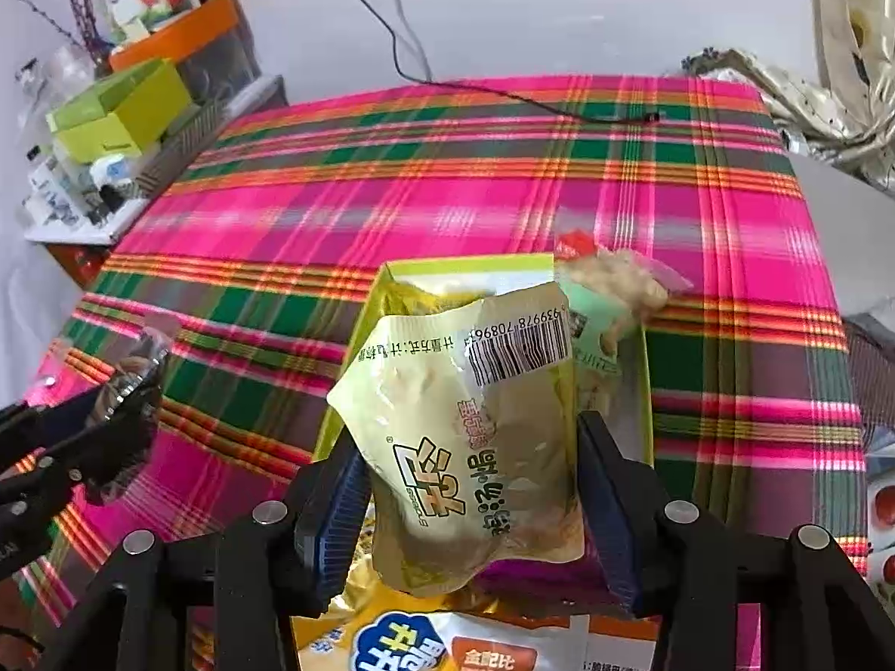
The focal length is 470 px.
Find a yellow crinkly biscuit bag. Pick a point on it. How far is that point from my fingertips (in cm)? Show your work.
Where the fingertips would meet: at (475, 428), depth ≈ 12.9 cm
Yellow crinkly biscuit bag: at (455, 406), depth ≈ 9.5 cm
Forward = object depth - fingertip depth = 9.5 - 12.9 = -3.4 cm
Right of the fingertips ≈ -0.5 cm
Down from the fingertips ≈ -1.5 cm
Distance = √(forward² + right² + down²) = √((-3.4)² + (-0.5)² + (-1.5)²) = 3.7 cm
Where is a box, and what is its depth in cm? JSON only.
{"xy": [118, 115], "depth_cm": 50.7}
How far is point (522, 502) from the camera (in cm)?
9.9
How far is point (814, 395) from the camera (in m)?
0.200
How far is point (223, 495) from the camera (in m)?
0.241
